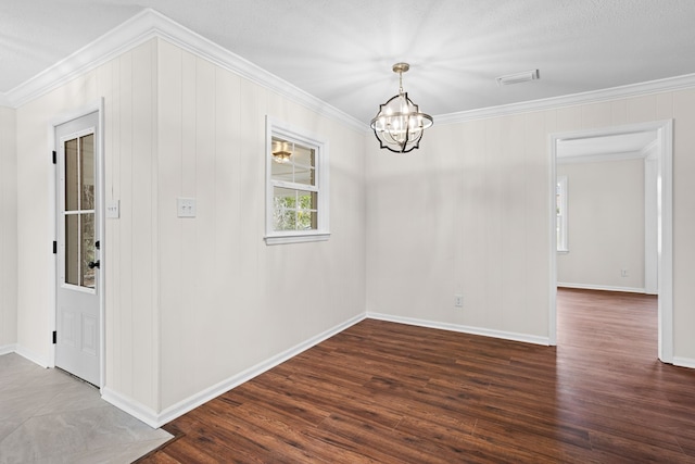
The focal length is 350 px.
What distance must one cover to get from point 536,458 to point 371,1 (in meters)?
2.69

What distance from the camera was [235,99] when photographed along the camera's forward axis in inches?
108

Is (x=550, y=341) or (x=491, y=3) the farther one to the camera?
(x=550, y=341)

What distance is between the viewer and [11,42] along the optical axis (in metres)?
2.41

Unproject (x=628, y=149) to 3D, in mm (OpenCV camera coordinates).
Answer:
(4958, -1458, 6223)

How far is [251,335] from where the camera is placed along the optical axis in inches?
114

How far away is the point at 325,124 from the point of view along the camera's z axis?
12.6 ft

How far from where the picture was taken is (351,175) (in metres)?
4.36

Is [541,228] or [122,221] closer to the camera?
[122,221]

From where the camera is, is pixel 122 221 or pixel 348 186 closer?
pixel 122 221

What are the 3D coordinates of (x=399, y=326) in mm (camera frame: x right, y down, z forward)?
(635, 1163, 4336)

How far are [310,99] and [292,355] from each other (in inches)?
99.0

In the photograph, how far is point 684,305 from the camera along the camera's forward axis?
3.13 meters

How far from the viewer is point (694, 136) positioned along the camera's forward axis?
311 centimetres

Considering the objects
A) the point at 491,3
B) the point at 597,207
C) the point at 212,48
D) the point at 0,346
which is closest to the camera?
the point at 491,3

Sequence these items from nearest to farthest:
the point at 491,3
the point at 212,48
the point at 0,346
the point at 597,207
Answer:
1. the point at 491,3
2. the point at 212,48
3. the point at 0,346
4. the point at 597,207

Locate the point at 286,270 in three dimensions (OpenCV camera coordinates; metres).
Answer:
(-0.57, 0.35, 3.29)

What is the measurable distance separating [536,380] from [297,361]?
2.03 metres

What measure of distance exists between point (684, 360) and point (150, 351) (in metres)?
4.34

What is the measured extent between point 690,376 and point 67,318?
5.15 metres

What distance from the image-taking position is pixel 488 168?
3.96 metres

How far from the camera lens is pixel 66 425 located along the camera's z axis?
7.25ft

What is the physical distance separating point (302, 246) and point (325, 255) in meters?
0.42
